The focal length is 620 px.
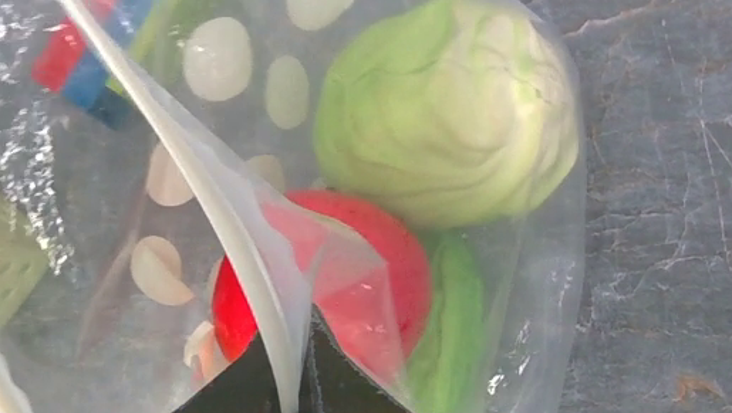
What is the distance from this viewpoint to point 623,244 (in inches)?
11.51

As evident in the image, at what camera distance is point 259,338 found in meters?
0.112

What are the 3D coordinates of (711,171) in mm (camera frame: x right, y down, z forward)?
(155, -15, 296)

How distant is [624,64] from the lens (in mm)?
308

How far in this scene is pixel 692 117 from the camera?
30.1cm

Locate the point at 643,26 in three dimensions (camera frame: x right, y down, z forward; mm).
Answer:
(130, -85, 311)

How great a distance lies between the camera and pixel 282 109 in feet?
0.660

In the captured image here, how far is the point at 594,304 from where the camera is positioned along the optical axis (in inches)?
11.34

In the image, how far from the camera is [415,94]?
0.176m

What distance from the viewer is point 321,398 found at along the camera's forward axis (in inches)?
3.40

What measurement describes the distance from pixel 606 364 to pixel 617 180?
8.4 cm

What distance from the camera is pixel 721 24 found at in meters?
0.309

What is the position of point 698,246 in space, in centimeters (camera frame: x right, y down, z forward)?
(14.8, 1.8, 29.1)

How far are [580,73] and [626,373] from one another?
141 mm

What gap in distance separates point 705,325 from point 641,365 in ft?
0.107
